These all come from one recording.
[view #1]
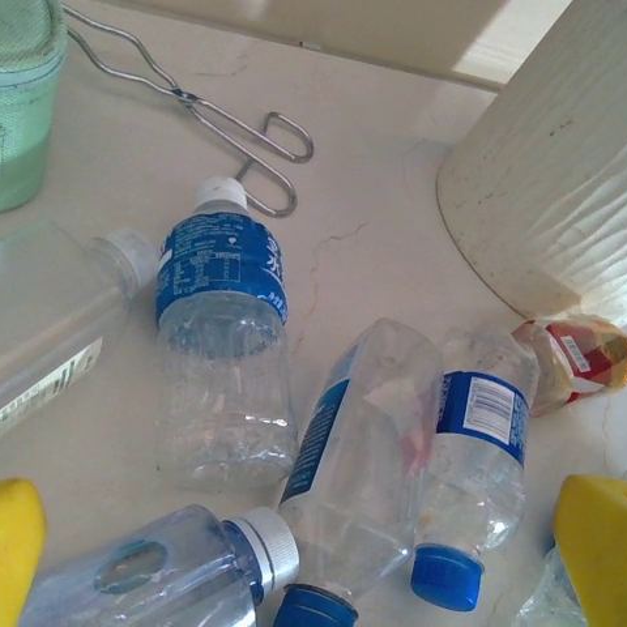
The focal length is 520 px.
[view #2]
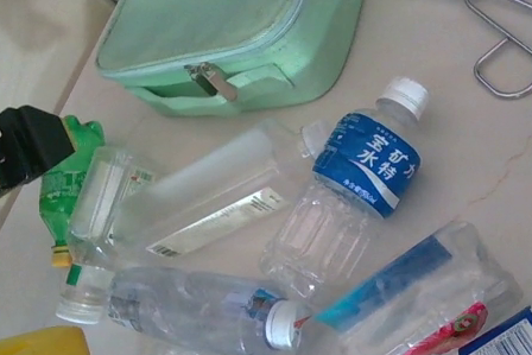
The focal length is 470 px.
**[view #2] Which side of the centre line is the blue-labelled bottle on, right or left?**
right

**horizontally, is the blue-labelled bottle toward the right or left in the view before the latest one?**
left

